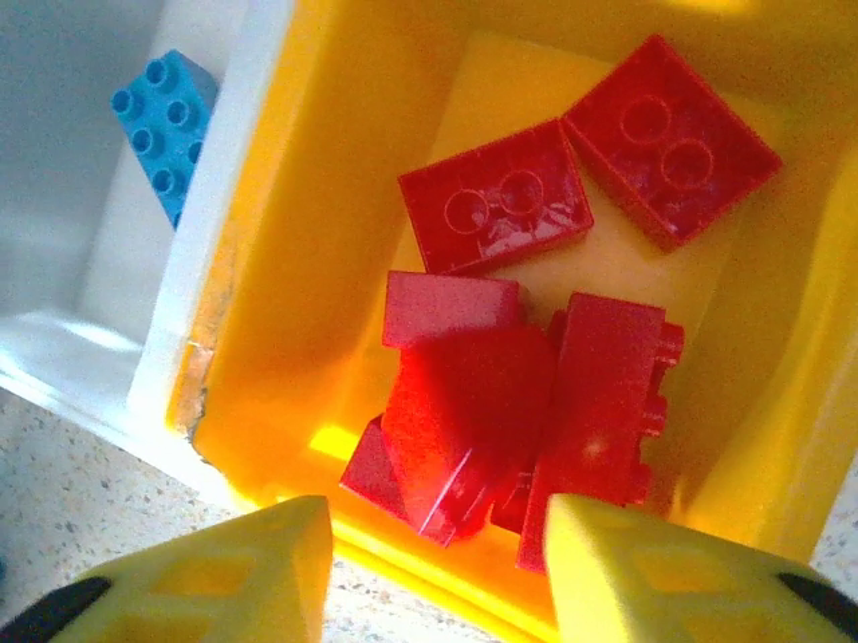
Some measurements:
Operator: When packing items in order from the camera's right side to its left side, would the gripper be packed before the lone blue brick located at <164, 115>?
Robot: yes
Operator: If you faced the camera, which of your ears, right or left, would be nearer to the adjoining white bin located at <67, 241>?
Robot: right
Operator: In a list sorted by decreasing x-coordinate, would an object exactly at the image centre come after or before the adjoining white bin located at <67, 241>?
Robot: before
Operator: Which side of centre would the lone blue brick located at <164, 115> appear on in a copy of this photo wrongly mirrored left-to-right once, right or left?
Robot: right
